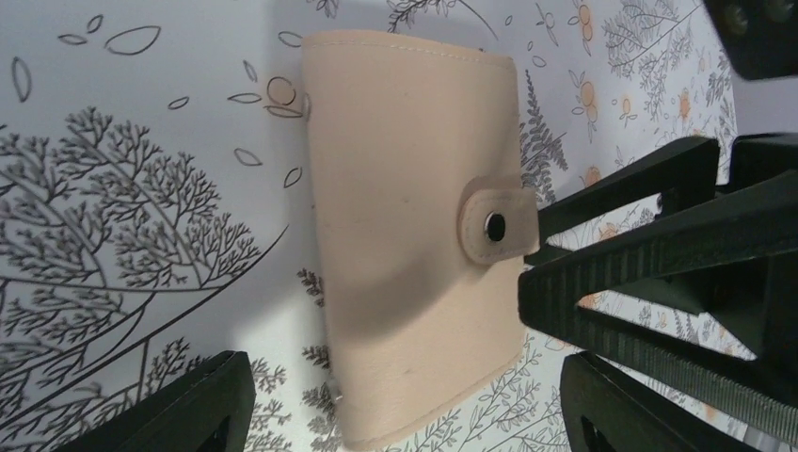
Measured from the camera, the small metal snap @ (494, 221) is 12.2 centimeters away.
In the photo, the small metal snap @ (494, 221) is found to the right of the gripper.
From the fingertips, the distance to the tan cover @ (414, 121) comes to 6.1 centimeters.
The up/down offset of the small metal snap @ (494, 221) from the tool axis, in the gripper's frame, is 2.1 centimeters up.
